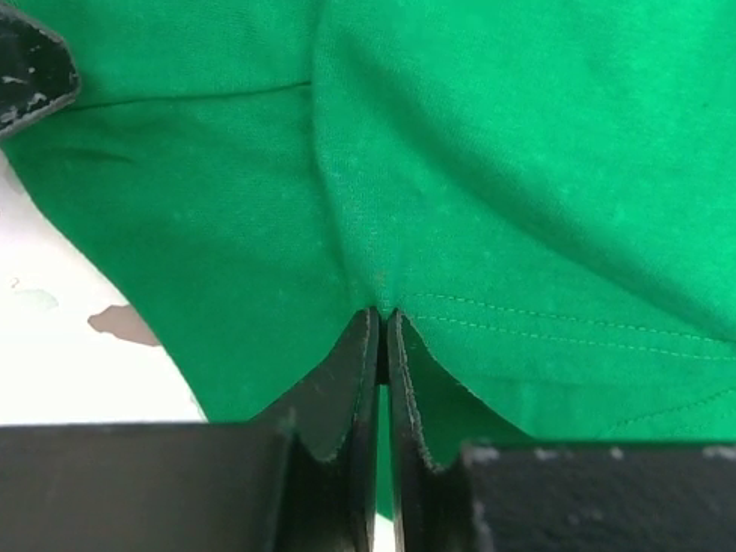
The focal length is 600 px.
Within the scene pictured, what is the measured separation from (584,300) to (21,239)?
14.7cm

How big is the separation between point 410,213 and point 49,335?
0.335 ft

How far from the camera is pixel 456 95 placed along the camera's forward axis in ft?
0.41

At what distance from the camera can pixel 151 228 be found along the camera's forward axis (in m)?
0.15

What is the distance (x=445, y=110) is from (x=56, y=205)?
9.9 centimetres

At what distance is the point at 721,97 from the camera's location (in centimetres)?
13.0

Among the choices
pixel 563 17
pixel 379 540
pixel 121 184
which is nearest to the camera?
pixel 379 540

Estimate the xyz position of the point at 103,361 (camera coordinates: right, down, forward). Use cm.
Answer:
(-7.2, 2.3, 16.4)

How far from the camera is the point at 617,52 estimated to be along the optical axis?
0.13 meters

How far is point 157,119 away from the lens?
0.14 metres

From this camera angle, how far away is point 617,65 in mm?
129

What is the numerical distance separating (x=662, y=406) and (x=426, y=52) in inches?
4.75

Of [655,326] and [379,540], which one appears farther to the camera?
[655,326]

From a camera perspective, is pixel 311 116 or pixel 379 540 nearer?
pixel 379 540

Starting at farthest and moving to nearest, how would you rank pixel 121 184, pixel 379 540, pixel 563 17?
pixel 121 184, pixel 563 17, pixel 379 540

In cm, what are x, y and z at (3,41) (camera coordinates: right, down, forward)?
(-6.9, -4.4, 11.1)

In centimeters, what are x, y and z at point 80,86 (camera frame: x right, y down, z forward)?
(-6.7, -4.4, 13.8)

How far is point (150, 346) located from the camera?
0.16 m

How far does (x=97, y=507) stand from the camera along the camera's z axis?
0.105 feet

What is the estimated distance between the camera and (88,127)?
142 millimetres

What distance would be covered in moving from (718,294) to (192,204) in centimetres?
12.7

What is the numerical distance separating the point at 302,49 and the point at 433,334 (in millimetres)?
78
